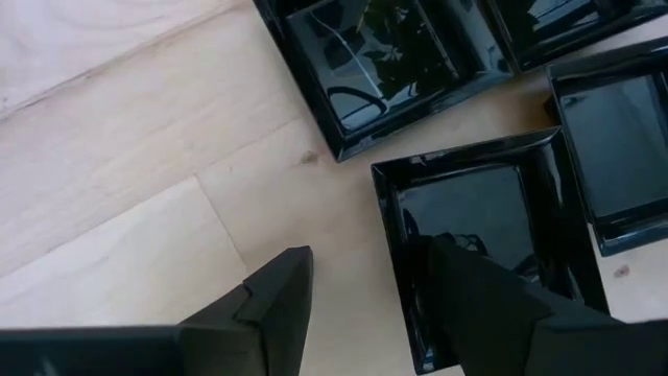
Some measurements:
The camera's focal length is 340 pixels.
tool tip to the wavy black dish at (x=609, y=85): 10.1 cm
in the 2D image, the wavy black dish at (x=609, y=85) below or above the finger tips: above
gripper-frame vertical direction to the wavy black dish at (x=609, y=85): up
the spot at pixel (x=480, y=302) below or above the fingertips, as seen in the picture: below
